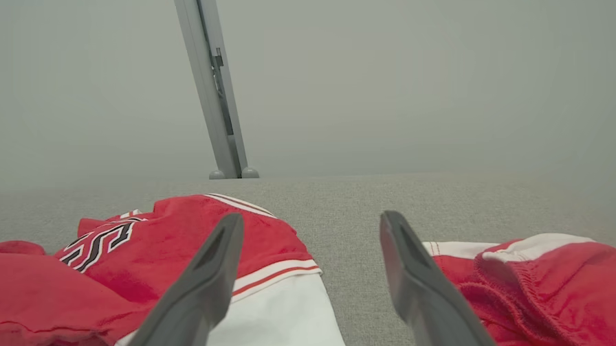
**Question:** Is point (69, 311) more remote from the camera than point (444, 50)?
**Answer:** no

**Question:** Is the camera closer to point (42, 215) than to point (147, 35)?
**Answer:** yes

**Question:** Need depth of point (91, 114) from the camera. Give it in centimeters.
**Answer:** 76.6

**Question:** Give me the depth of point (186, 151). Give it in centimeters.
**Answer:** 78.8

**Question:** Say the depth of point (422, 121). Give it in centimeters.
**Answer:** 69.5

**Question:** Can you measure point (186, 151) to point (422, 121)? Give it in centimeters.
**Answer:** 52.3

